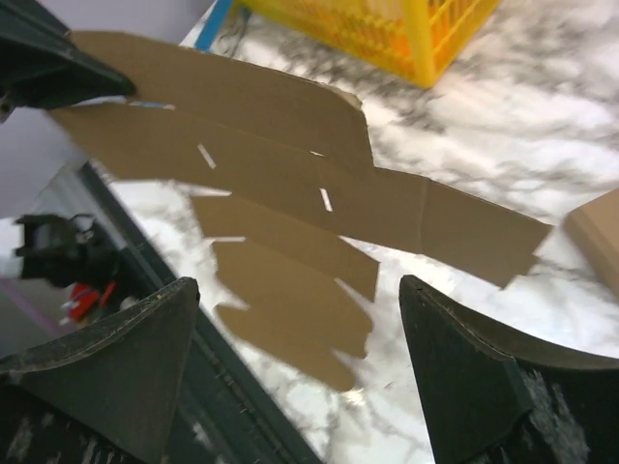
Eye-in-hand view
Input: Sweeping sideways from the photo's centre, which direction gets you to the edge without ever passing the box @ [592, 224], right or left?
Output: left
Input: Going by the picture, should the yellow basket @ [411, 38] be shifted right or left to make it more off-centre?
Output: right
